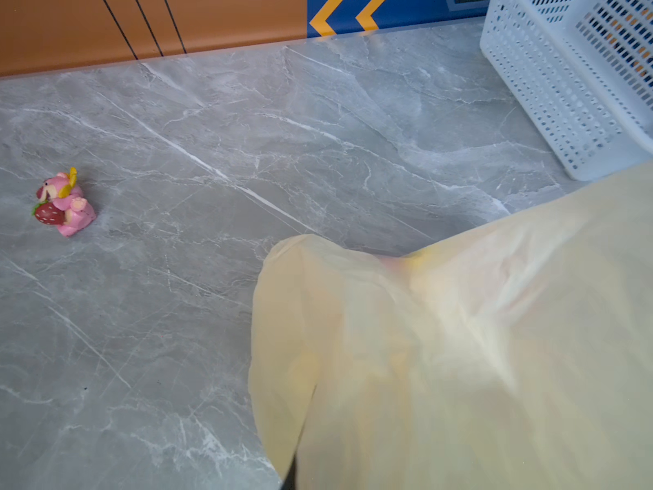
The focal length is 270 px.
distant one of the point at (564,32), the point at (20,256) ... point at (564,32)
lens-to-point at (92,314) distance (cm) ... 28.3
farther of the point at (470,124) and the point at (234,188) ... point at (470,124)
